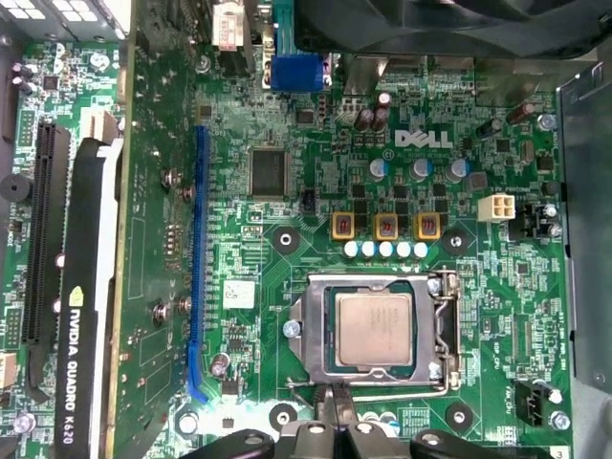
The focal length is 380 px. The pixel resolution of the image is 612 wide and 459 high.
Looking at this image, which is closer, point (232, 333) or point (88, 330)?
point (88, 330)

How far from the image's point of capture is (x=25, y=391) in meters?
0.14

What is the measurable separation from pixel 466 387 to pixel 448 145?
10.7cm

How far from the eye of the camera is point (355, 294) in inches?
6.27

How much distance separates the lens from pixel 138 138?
9.9cm

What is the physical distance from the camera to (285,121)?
17.0 centimetres

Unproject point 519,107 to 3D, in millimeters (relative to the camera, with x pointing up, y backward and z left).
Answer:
(56, -167, -95)

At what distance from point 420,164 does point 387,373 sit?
0.292 feet

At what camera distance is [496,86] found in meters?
0.17

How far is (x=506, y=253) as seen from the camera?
16.8 centimetres

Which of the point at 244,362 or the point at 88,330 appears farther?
the point at 244,362

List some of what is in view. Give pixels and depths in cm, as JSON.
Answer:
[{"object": "green motherboard", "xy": [316, 205], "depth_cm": 16.5}, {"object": "cpu", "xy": [373, 330], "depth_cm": 15.8}]

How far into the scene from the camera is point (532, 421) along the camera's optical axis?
0.15m

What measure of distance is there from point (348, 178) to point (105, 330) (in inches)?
4.47

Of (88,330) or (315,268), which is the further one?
(315,268)

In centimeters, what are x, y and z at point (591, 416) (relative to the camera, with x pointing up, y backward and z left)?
(-8.4, -17.2, -13.1)

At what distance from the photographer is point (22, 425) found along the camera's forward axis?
0.15 meters

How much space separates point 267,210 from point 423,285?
0.245ft
